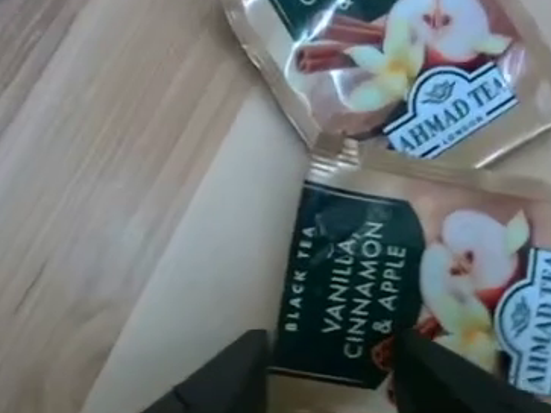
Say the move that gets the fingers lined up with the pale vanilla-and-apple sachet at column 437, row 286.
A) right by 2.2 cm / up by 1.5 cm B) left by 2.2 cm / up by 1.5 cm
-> A) right by 2.2 cm / up by 1.5 cm
